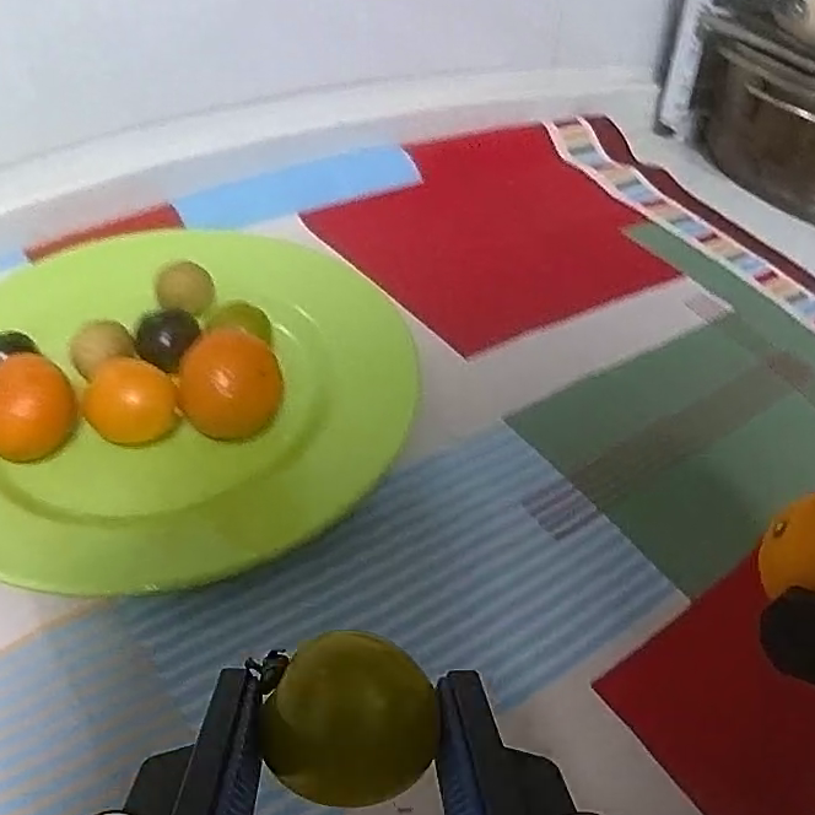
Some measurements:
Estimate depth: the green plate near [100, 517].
Depth: 25.8 centimeters.

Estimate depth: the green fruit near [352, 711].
Depth: 10.4 centimeters.

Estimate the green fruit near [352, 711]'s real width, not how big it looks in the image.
The green fruit near [352, 711]: about 2.6 centimeters.

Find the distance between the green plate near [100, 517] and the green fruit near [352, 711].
roughly 17.9 centimeters

